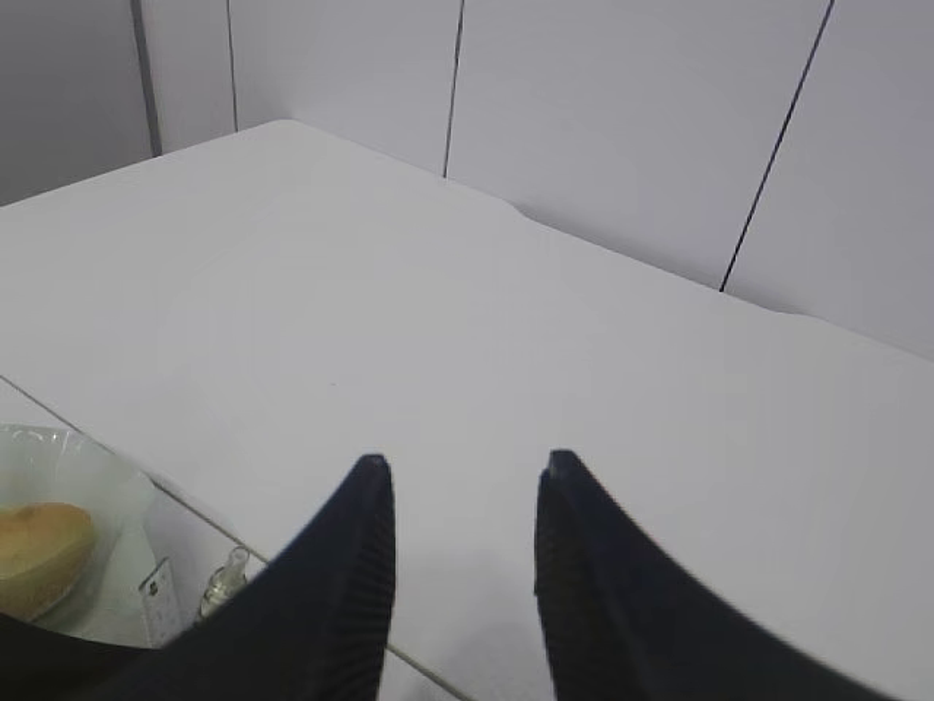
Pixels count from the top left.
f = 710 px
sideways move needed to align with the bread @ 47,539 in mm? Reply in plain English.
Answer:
It comes to 227 millimetres to the left.
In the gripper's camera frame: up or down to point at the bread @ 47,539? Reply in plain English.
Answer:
Shift down.
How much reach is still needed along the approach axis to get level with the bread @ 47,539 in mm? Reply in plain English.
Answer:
Approximately 221 millimetres.
